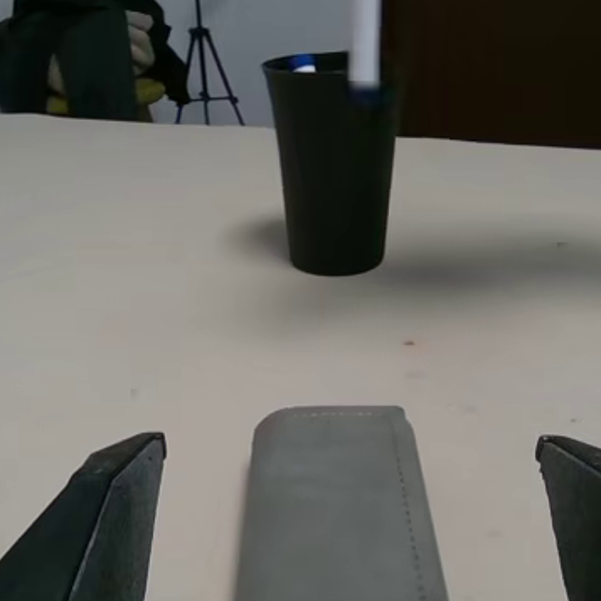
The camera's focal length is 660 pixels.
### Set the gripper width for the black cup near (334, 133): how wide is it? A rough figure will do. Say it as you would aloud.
Six centimetres.

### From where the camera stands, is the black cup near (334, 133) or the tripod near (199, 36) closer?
The black cup.

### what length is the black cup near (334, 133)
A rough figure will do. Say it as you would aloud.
Thirteen centimetres.

